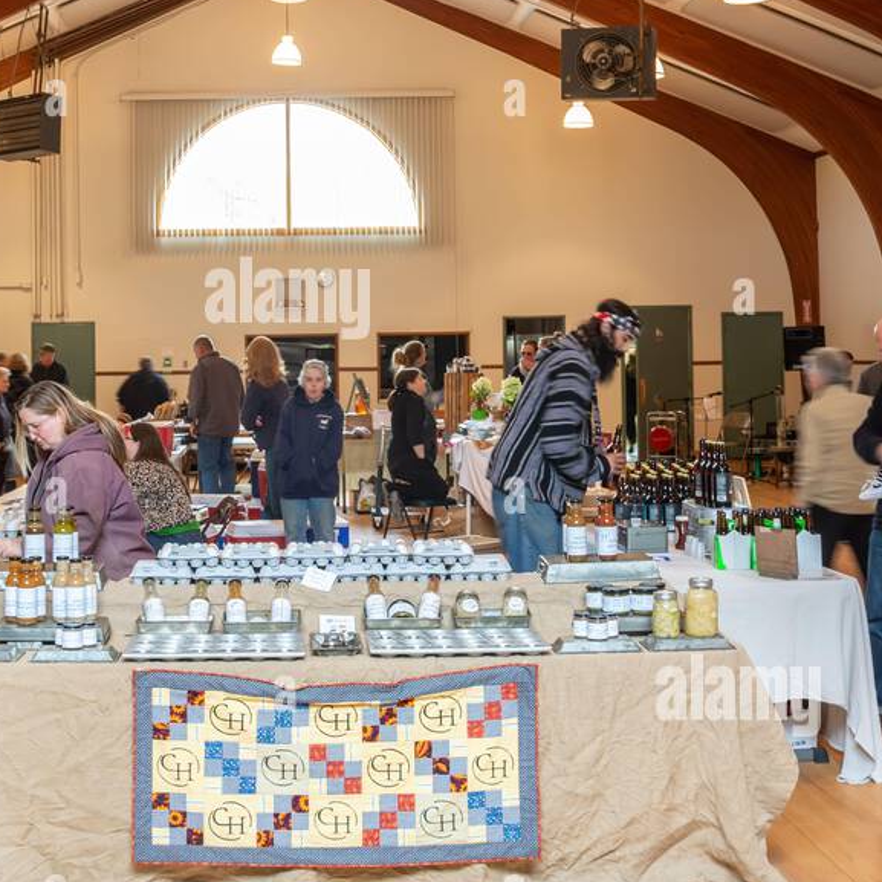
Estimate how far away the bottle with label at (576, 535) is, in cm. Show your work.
Opposite edges: (579, 503), (573, 560)
Real size ~ 17.3 cm
Apparent size = sqrt((579 - 573)**2 + (560 - 503)**2) = 57 px
Focal length ~ 1420 px
Distance = focal length * real size / apparent size = 1420 * 17.3 / 57 = 431.0 cm
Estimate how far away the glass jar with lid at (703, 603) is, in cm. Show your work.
Opposite edges: (701, 576), (701, 638)
Real size ~ 16.4 cm
Apparent size = 638 - 576 = 62 px
Distance = focal length * real size / apparent size = 1420 * 16.4 / 62 = 375.6 cm
